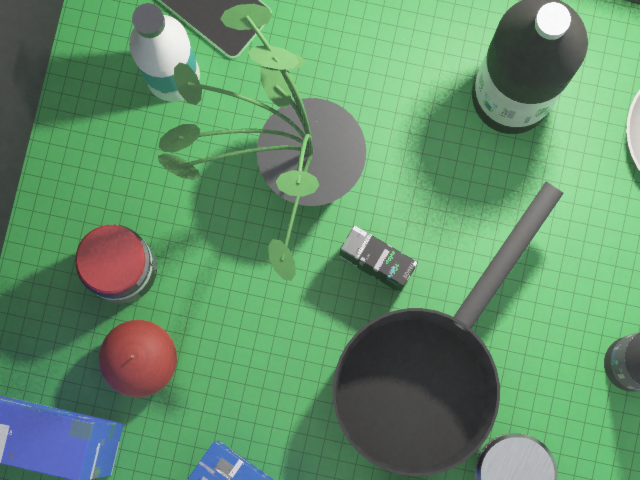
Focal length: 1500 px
Let me know whether the bottle located at (528, 64) is farther from the camera than 300 cm.
No
What's the z-distance of the box located at (377, 258) from the camera?
Approximately 155 cm
is pixel (286, 144) further away than 110 cm from cam
Yes
What is the true 3D distance from the bottle located at (528, 64) to pixel (475, 306)?
Approximately 27 cm
What's the spatial distance between the pot located at (429, 373) and the box located at (377, 258)?
Approximately 15 cm
Please estimate how far pixel (274, 155) lies from pixel (70, 85).
Approximately 27 cm
What's the depth of the pot located at (429, 373) in this frame?
Approximately 162 cm
